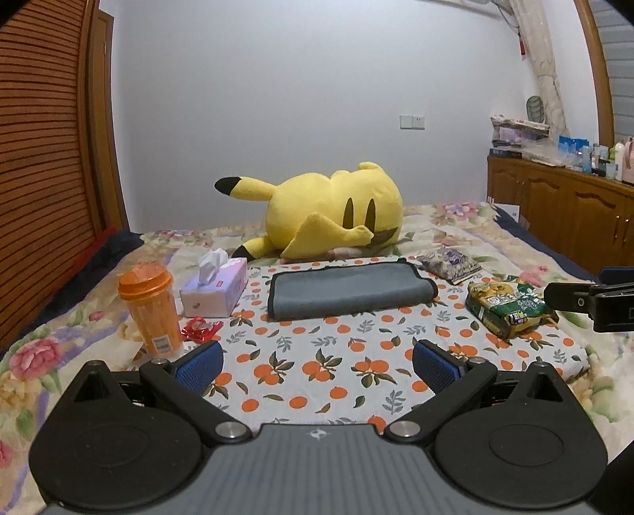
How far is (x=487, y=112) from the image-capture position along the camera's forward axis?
1.609 metres

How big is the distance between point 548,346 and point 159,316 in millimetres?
577

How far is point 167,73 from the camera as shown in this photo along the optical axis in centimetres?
138.8

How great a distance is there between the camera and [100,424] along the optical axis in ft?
0.162

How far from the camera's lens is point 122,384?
8.1 centimetres

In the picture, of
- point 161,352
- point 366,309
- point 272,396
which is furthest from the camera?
point 366,309

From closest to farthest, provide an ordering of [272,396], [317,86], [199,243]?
[272,396] → [199,243] → [317,86]

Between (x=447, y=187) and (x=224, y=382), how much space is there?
1934mm

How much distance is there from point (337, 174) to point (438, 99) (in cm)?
136.7

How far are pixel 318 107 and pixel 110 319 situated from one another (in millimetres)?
1617

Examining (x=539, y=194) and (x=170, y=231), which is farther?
(x=539, y=194)

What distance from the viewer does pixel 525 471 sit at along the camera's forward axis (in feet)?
0.123

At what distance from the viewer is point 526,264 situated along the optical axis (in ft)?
2.176

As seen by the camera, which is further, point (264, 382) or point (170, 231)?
point (170, 231)

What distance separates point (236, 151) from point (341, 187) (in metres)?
1.174

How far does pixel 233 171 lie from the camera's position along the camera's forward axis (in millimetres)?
1715

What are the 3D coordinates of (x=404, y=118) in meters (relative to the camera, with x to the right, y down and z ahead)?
(0.536, -0.995, 1.641)

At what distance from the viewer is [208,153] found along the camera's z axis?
5.417 ft

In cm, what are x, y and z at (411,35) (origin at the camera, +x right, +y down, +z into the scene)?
(60.4, -157.7, 139.5)

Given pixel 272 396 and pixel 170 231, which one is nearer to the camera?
pixel 272 396

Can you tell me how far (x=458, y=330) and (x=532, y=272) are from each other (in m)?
0.401

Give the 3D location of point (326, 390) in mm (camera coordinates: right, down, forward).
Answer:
(8, 139, 337)

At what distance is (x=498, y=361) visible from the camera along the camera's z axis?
336mm
